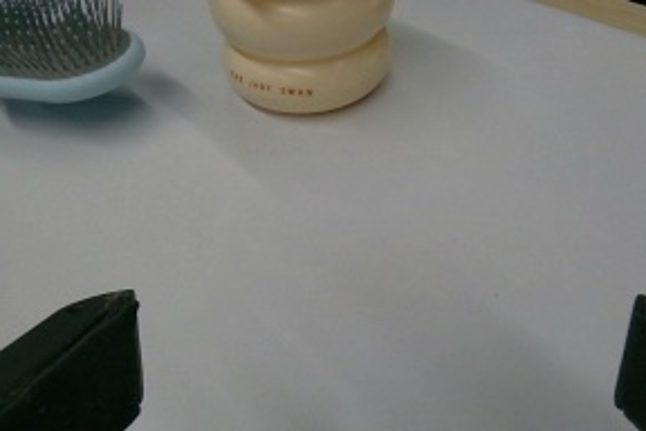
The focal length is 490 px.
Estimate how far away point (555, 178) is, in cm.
24.2
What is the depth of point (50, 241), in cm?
23.7
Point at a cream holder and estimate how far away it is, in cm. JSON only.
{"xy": [308, 50], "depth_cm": 24.9}
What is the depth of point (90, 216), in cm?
24.5
